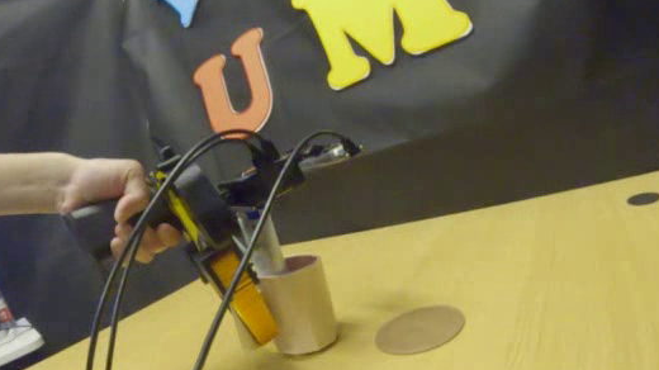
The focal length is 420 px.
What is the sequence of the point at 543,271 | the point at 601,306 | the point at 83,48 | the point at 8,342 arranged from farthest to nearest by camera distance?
1. the point at 83,48
2. the point at 8,342
3. the point at 543,271
4. the point at 601,306

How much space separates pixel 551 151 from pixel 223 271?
1.909 feet

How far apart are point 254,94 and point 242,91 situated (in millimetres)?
49

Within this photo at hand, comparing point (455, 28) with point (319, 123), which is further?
point (319, 123)

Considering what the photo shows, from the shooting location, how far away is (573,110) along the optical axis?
0.586 meters

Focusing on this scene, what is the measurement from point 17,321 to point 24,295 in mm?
113

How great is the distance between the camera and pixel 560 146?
2.034 ft

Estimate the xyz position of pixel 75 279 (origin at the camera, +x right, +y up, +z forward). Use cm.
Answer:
(-87.8, -35.0, 117.2)

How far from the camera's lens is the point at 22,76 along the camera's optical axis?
3.706 feet

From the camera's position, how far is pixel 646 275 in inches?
11.40

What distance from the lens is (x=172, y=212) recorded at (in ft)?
1.070

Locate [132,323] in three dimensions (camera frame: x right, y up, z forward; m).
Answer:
(-0.449, -0.349, 0.797)

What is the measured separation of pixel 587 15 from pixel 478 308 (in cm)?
54.9

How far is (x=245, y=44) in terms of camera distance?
1025mm

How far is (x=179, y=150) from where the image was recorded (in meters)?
1.290

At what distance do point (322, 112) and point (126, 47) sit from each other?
100.8cm

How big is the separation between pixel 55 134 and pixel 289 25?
3.091 feet

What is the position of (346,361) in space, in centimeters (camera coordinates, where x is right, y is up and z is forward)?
(1.8, -19.6, 36.5)

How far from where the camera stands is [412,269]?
57.2cm

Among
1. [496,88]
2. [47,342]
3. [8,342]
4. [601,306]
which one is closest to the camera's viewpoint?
[601,306]

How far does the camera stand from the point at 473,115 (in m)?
0.698
